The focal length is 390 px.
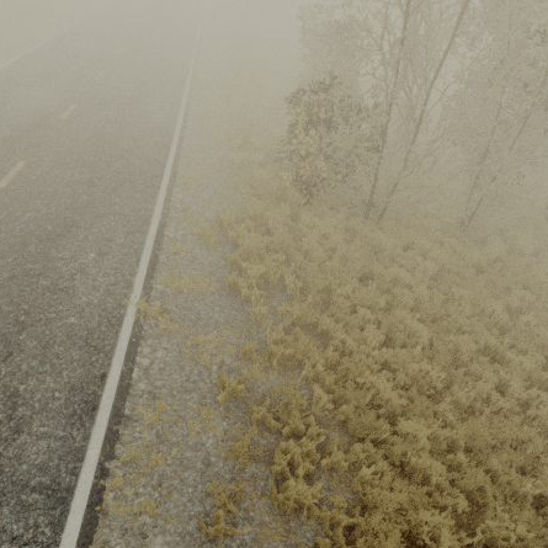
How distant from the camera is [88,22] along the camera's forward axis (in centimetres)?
2631

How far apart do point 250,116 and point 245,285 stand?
10.9 m

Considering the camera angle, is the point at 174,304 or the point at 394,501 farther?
the point at 174,304

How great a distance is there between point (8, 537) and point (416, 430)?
575cm

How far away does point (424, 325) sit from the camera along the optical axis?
28.7 ft

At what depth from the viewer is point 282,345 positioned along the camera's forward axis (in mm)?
7184

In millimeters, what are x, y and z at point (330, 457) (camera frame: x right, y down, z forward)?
(864, 2819, 5760)

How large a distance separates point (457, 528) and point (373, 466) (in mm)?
1524

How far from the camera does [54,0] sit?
29594 mm

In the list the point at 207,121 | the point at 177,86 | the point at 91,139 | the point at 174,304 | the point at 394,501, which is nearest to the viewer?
the point at 394,501

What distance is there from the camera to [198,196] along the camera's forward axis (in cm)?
1166

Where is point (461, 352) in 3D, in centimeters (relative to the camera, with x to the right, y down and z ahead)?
(390, 168, 812)

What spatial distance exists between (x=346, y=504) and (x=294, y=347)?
268cm

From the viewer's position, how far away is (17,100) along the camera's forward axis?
14.1m

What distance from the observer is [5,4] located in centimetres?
2580

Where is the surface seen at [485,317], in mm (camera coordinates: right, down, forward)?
(5115, 1088, 9504)

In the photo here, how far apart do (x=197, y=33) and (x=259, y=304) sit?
1151 inches

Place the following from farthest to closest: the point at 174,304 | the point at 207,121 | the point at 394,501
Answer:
the point at 207,121, the point at 174,304, the point at 394,501

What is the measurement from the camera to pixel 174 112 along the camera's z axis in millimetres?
16337

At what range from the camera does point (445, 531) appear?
16.5 ft

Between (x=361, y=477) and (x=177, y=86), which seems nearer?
(x=361, y=477)

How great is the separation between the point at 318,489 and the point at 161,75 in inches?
795

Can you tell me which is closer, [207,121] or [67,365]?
[67,365]
